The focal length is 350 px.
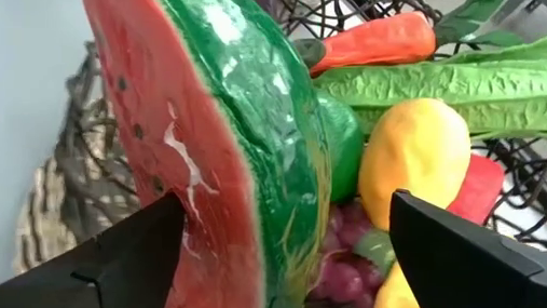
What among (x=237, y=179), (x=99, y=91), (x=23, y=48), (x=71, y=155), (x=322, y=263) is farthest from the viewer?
(x=23, y=48)

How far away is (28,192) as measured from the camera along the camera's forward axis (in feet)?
0.705

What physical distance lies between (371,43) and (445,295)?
214mm

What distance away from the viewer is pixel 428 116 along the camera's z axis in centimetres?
18.6

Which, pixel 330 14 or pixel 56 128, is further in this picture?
pixel 330 14

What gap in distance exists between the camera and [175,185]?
0.092 m

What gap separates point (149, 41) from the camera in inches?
2.99

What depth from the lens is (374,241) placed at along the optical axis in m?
0.199

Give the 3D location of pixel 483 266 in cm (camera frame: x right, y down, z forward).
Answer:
(4.1, 2.2, 6.9)

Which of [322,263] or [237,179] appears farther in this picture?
[322,263]

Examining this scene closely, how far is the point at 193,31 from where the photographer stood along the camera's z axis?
0.232 feet

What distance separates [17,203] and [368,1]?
29.0 cm

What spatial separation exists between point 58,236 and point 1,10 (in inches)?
8.17

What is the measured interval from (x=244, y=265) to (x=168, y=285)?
0.022 m

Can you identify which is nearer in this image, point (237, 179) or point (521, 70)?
point (237, 179)

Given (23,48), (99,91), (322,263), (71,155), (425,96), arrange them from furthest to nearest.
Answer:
1. (23,48)
2. (425,96)
3. (322,263)
4. (99,91)
5. (71,155)

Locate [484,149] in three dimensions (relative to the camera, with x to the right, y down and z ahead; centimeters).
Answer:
(15.9, -0.3, 26.8)

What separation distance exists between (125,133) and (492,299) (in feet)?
0.315

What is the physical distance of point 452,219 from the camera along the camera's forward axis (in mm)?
85

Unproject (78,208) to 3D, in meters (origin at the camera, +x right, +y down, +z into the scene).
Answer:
(-0.071, 0.020, 0.124)

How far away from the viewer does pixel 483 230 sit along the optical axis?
0.079 meters

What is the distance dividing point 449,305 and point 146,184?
0.086 metres

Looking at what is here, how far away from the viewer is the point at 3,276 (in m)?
0.191
